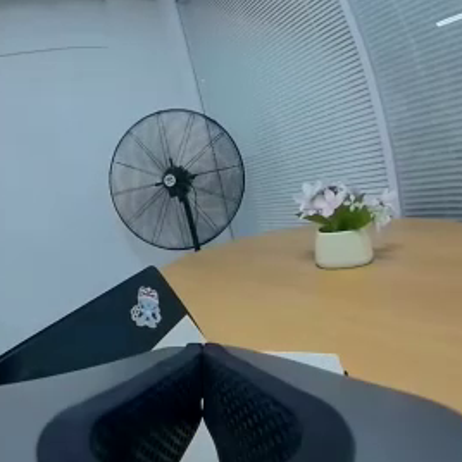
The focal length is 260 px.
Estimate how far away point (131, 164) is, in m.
1.42
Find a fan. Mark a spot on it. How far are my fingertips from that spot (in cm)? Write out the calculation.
Where the fingertips would meet: at (188, 330), depth: about 10.7 cm
Fan: at (176, 171), depth: about 142.8 cm
Forward = object depth - fingertip depth = 142.8 - 10.7 = 132.1 cm
Right of the fingertips: about -14.8 cm
Down from the fingertips: about -25.8 cm
Straight-line distance = sqrt(forward^2 + right^2 + down^2) = sqrt(132.1^2 + (-14.8)^2 + (-25.8)^2) = 135.4 cm
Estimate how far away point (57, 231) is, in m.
1.43
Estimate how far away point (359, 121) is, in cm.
86.1
